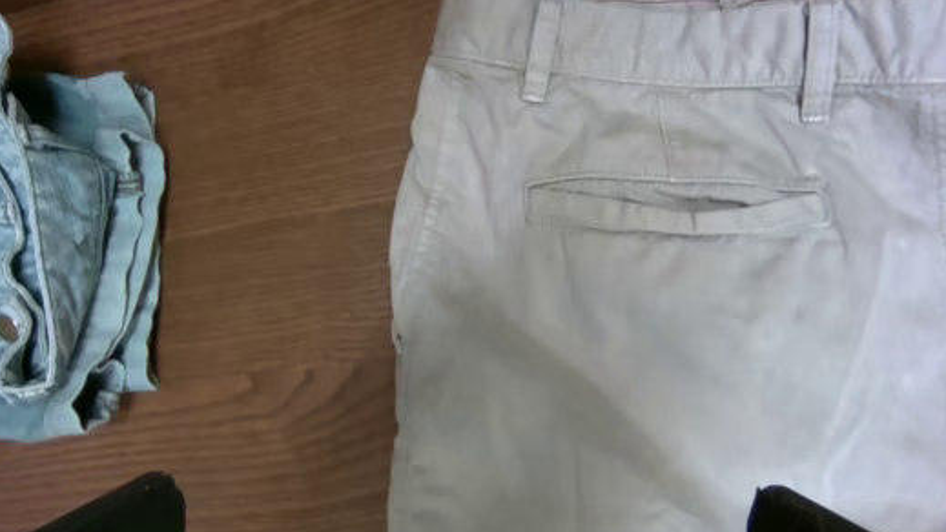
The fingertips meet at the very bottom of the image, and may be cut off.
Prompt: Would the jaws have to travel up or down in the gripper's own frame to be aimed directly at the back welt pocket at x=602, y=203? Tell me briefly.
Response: Shift down.

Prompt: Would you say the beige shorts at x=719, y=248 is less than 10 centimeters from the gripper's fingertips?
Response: no

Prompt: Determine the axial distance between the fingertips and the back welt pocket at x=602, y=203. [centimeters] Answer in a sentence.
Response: Only counting the approach direction, the back welt pocket at x=602, y=203 is forward of the fingertip plane by 23.9 centimeters.

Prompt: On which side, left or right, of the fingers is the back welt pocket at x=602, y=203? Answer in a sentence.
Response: Relative to the gripper, the back welt pocket at x=602, y=203 is on the right.

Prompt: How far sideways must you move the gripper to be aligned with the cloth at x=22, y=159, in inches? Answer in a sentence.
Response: The side offset from the fingertips to the cloth at x=22, y=159 works out to 9.2 inches to the left.

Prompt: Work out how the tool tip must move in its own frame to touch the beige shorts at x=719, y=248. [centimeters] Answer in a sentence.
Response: It's 13.0 centimeters to the right, 4.0 centimeters down and 21.8 centimeters forward in the gripper's frame.

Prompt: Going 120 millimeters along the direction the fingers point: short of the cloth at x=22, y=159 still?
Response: yes

